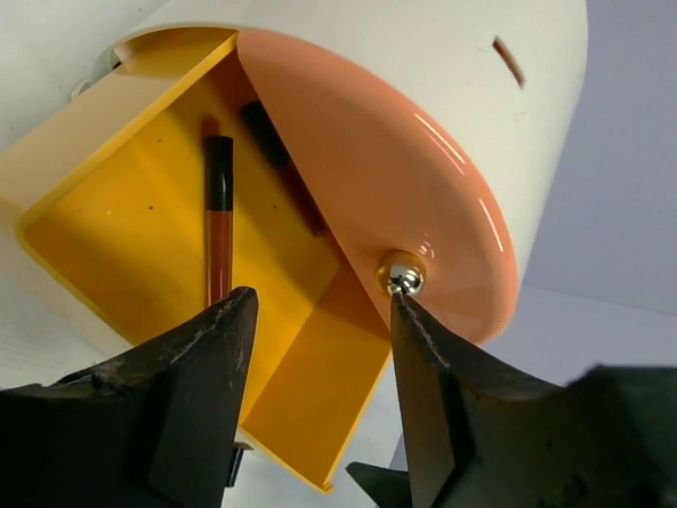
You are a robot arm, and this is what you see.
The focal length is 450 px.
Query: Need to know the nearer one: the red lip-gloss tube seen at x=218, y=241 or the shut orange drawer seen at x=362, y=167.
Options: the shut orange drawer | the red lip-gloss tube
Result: the shut orange drawer
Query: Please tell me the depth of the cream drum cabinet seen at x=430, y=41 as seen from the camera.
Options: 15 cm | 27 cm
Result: 15 cm
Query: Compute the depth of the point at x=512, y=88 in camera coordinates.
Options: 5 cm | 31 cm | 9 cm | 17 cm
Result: 17 cm
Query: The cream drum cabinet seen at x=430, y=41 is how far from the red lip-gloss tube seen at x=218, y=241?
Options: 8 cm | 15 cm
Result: 15 cm
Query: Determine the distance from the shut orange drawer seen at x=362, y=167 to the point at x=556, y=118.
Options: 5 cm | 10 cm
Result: 10 cm
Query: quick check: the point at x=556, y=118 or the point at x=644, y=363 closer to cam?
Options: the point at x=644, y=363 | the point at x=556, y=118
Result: the point at x=556, y=118
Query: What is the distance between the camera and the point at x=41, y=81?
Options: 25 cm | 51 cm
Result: 25 cm
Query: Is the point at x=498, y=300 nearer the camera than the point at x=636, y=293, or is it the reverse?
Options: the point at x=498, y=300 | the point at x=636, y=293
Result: the point at x=498, y=300
